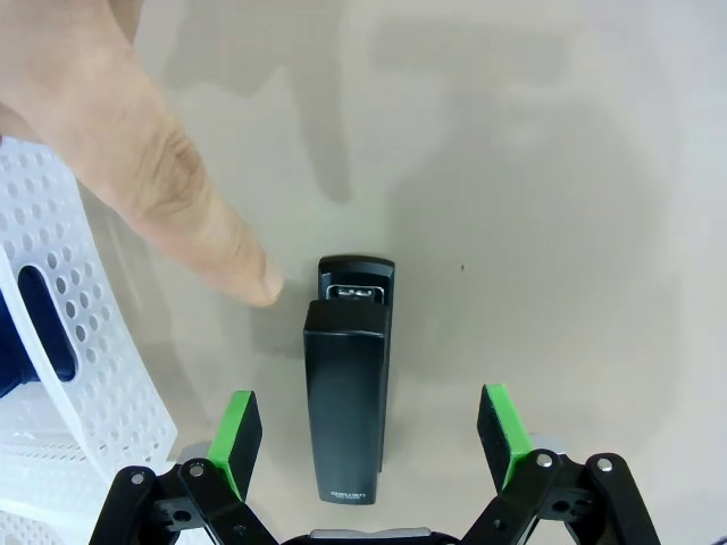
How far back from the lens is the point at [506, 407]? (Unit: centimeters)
Approx. 11.8 cm
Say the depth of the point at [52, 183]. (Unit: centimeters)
Approx. 14.9 cm
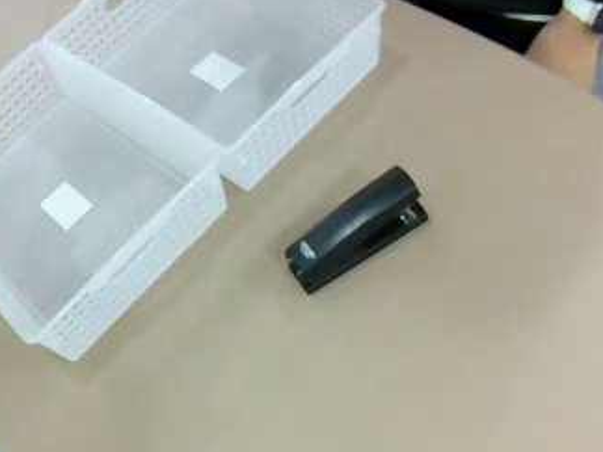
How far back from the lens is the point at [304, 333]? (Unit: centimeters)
Approx. 51.9 cm
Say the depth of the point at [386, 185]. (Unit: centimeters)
Approx. 51.9 cm
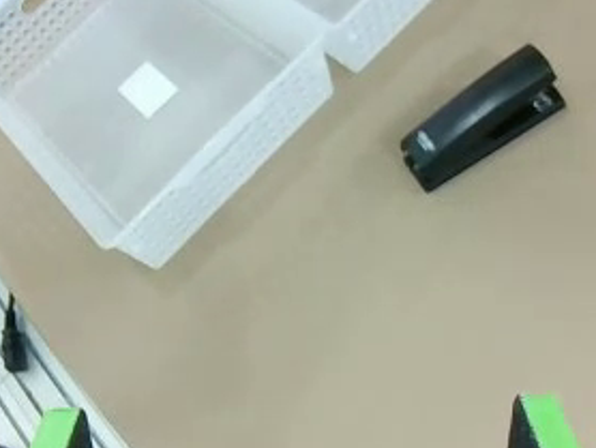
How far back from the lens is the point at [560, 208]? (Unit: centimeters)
Approx. 49.7 cm
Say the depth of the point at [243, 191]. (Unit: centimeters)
Approx. 57.5 cm
